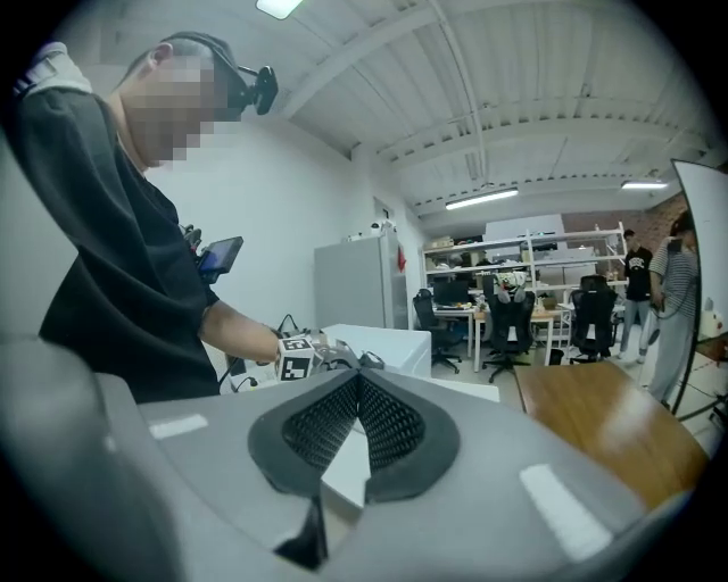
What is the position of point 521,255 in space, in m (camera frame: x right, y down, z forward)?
(2.647, -0.511, 2.257)

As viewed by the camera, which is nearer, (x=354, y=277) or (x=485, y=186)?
(x=354, y=277)

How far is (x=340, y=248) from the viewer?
109.7 centimetres

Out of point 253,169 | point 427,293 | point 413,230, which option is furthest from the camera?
point 413,230

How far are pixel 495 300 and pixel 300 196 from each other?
2.172 meters

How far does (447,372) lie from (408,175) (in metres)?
2.903

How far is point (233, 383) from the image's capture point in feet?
2.047

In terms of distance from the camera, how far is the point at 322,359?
0.316m

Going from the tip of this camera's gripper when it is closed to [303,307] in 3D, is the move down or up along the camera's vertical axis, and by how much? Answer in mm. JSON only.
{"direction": "down", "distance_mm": 108}

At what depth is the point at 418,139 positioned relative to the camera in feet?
5.369

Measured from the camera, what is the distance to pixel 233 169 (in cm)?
84.0

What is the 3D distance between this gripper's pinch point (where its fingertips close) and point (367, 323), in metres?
0.932

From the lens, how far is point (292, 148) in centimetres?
119.0

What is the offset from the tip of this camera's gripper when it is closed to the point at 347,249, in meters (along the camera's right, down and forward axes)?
(-0.091, -0.284, 0.971)

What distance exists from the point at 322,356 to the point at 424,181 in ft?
10.122

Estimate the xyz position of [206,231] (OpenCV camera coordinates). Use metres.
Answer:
(-0.876, -0.305, 0.745)

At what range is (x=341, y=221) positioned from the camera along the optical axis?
162.6 centimetres

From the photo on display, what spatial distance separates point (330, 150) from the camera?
5.054 ft

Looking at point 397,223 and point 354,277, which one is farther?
point 397,223

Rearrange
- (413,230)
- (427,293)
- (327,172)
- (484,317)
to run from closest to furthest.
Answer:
(327,172)
(484,317)
(427,293)
(413,230)

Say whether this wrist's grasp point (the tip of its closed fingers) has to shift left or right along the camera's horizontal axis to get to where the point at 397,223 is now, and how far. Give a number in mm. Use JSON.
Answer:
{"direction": "right", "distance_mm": 445}

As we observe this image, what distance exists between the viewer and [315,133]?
1.416 metres

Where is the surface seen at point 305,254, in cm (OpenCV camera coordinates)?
(-44.3, -24.5, 128.0)

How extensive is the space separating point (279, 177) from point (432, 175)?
91.15 inches

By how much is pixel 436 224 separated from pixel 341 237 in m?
2.771

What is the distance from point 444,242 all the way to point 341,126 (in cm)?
244.0
